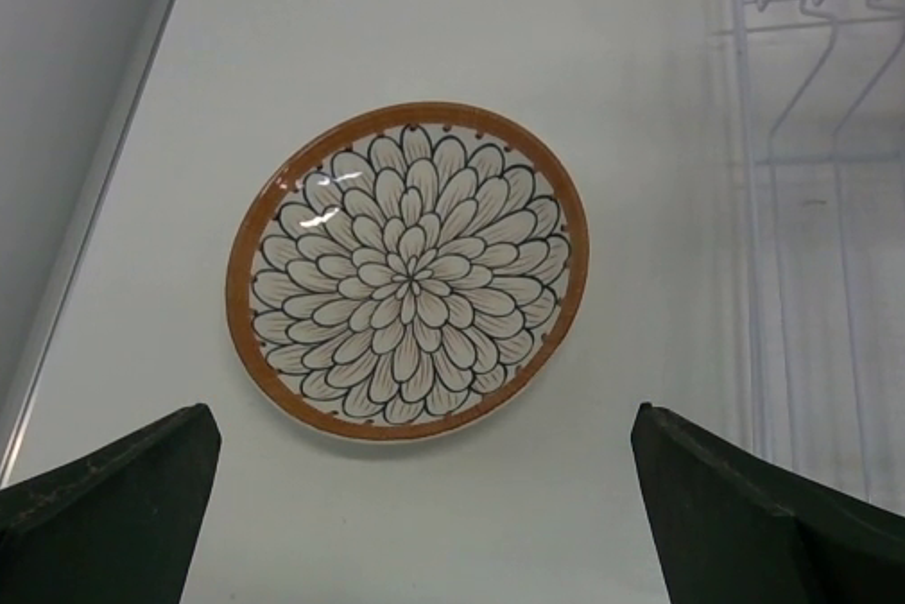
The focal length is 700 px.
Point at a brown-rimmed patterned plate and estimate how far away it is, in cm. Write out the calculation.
Pixel: (413, 255)
Edges: (277, 402), (538, 141)
Apparent span = √((538 - 277)² + (402 - 141)²) = 369 px
True span ≈ 20.0 cm
Distance = focal length × true span / apparent span = 700 × 20.0 / 369 = 37.9 cm
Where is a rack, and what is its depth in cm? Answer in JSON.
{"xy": [882, 120], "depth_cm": 38.4}
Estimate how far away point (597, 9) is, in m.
0.457
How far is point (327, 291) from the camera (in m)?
0.414
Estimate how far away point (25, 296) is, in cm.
55.5
